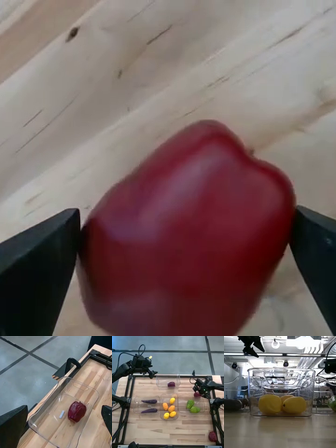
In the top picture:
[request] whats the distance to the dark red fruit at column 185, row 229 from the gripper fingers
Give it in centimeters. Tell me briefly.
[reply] About 1.7 centimeters from the dark red fruit at column 185, row 229.
